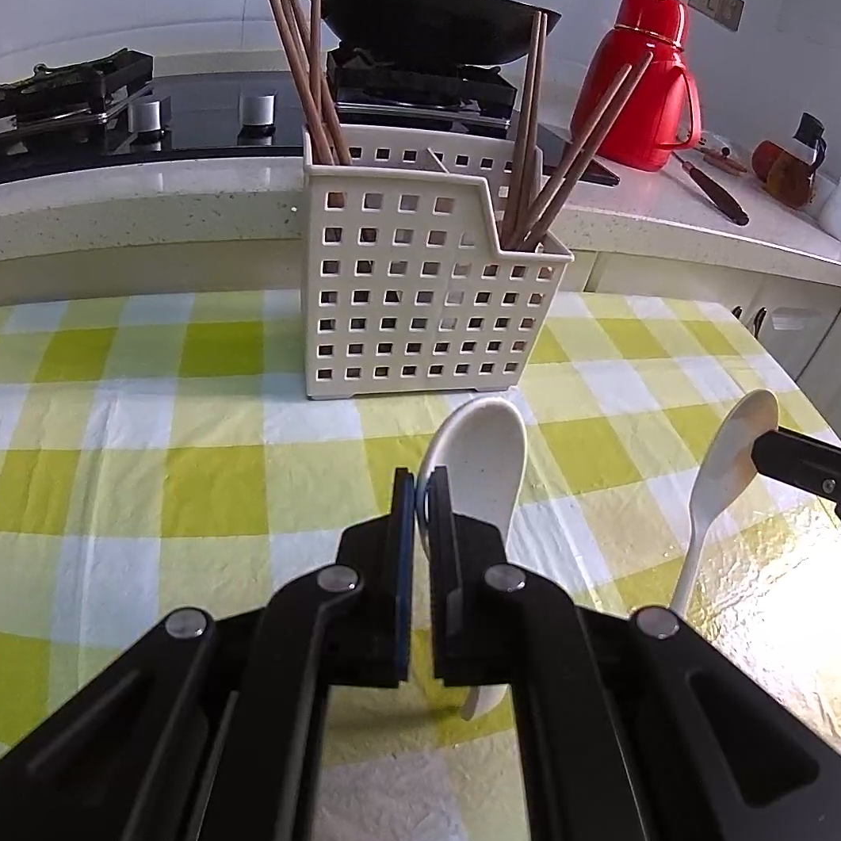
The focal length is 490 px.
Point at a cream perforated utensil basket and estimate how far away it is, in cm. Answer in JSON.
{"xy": [416, 298], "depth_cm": 25.8}
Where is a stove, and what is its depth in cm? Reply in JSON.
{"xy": [112, 116], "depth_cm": 41.4}
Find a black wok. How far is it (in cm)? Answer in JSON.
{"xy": [416, 26], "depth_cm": 41.2}
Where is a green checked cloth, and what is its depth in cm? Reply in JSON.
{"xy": [90, 466], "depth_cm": 22.6}
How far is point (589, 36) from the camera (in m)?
0.785
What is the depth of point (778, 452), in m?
0.154
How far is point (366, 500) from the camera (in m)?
0.249
